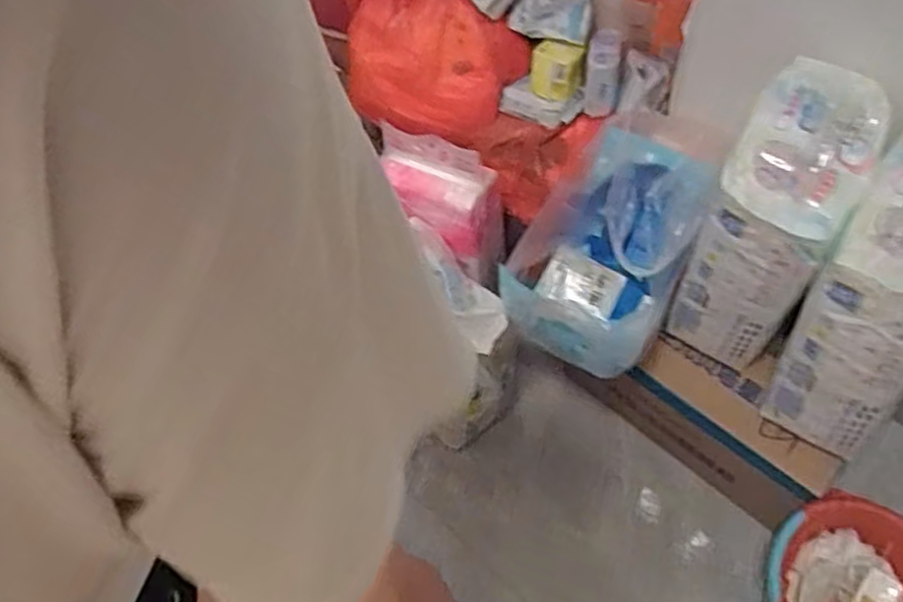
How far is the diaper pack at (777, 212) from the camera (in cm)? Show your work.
Endpoints: (847, 69), (705, 356)
Actual size ≈ 40.3 cm
Apparent size = √((847 - 705)² + (356 - 69)²) = 320 px
Focal length ≈ 730 px
Distance from the camera = focal length · actual size / apparent size = 730 · 40.3 / 320 = 91.9 cm
